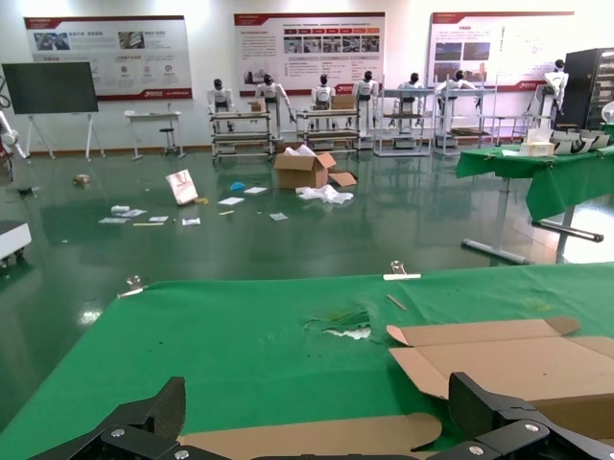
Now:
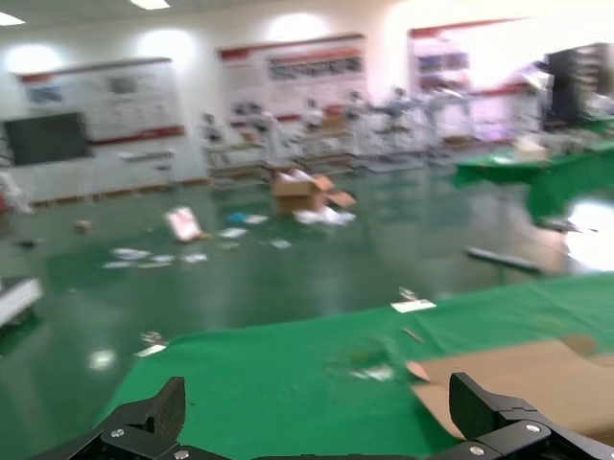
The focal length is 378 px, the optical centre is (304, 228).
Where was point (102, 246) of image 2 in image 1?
[99, 202]
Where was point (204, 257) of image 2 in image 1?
[198, 220]
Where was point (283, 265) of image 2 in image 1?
[277, 238]
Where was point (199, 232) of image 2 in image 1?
[195, 196]
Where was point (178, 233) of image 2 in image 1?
[175, 195]
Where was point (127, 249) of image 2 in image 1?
[123, 206]
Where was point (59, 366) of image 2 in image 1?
[45, 312]
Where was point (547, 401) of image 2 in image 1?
[522, 371]
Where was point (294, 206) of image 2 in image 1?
[294, 181]
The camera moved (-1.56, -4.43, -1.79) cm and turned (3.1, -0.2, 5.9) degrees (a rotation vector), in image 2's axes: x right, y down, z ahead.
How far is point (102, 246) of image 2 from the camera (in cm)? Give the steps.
Same point in image 1: (99, 202)
Lens distortion: small
With the camera's turn undone = (99, 202) rotated by (-3.1, 0.2, -5.9) degrees = (100, 244)
Parallax in x = 100 - 102 = -2 px, too small to triangulate
Depth ≈ 423.3 cm
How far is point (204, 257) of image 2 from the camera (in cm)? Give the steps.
Same point in image 1: (198, 220)
Lens distortion: small
With the camera's turn undone = (198, 220) rotated by (-3.1, 0.2, -5.9) degrees = (200, 251)
Parallax in y = 251 - 257 = -6 px, too small to triangulate
Depth ≈ 352.8 cm
